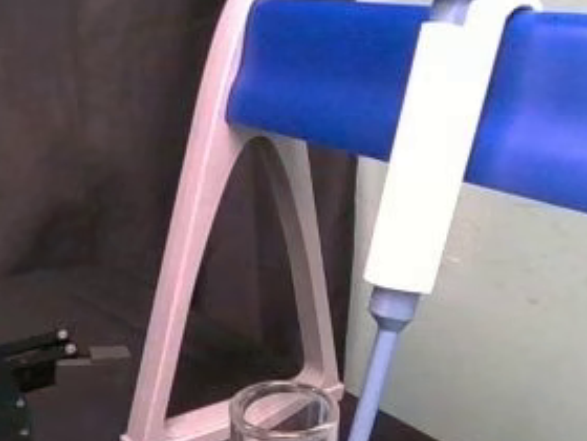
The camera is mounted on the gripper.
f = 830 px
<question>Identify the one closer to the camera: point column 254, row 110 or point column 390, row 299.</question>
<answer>Point column 390, row 299</answer>
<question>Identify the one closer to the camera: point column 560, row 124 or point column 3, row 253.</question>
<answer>Point column 560, row 124</answer>
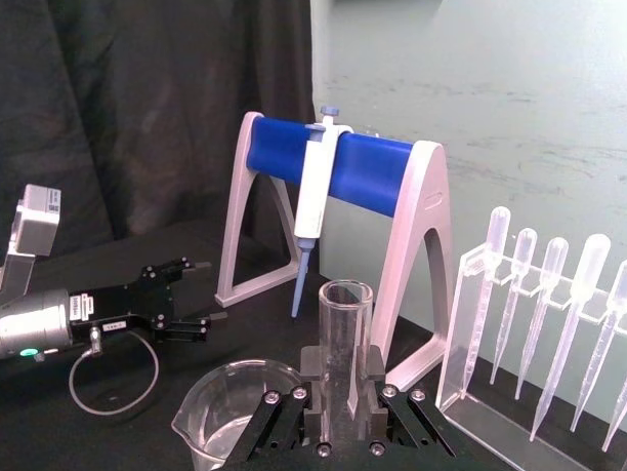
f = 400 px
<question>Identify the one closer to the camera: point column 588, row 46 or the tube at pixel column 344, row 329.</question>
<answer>The tube at pixel column 344, row 329</answer>
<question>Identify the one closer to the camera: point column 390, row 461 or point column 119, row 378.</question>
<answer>Point column 390, row 461</answer>
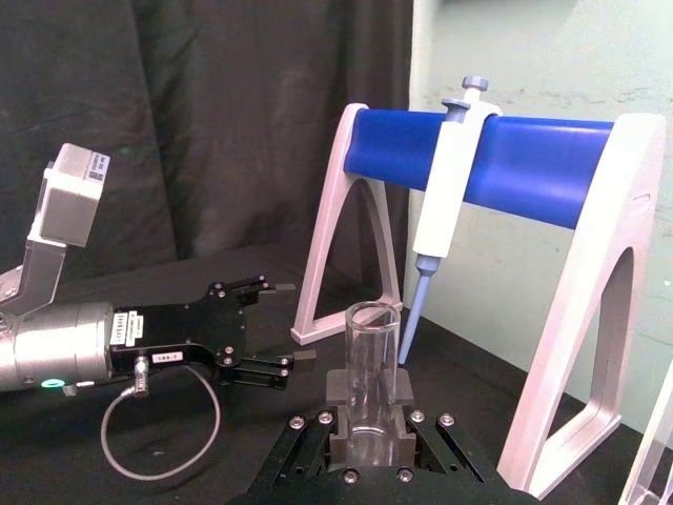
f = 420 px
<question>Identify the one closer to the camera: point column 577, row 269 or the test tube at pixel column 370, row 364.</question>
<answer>The test tube at pixel column 370, row 364</answer>
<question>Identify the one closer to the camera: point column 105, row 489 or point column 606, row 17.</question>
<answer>Point column 105, row 489</answer>
